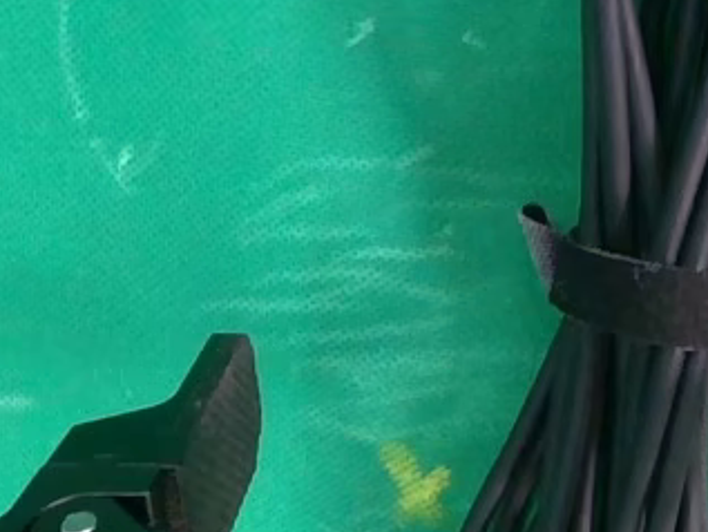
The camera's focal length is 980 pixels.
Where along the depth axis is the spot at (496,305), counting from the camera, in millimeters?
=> 165 millimeters
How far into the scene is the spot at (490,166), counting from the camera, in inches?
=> 6.4 inches
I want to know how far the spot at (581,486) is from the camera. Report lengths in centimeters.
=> 14.5 centimeters
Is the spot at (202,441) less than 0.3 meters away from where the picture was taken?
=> yes
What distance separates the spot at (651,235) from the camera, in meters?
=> 0.134 meters
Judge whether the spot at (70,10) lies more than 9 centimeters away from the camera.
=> yes
